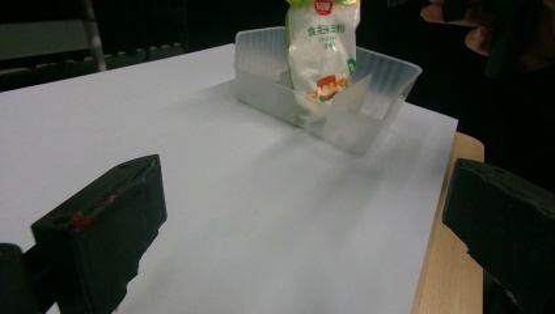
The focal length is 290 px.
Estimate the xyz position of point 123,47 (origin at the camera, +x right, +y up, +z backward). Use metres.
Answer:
(-1.239, 0.883, -2.270)

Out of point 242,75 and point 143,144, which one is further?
point 242,75

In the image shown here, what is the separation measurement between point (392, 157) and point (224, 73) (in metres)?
0.320

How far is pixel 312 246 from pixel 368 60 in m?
0.300

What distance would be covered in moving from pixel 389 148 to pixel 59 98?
435 millimetres

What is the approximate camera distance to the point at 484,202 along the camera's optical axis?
0.240 ft

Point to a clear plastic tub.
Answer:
[382,128]

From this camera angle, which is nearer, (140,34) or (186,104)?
(186,104)

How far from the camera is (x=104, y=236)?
6.1 cm

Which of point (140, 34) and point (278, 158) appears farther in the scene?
point (140, 34)

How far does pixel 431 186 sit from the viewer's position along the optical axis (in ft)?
1.062

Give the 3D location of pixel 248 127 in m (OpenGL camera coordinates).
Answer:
(-0.039, 0.039, -0.370)

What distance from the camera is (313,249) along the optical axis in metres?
0.231

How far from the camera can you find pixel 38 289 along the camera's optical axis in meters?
0.051

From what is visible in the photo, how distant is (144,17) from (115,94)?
2320 millimetres

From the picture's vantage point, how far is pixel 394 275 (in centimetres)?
22.1

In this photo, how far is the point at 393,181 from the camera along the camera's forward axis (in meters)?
0.321

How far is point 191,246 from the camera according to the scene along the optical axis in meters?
0.217
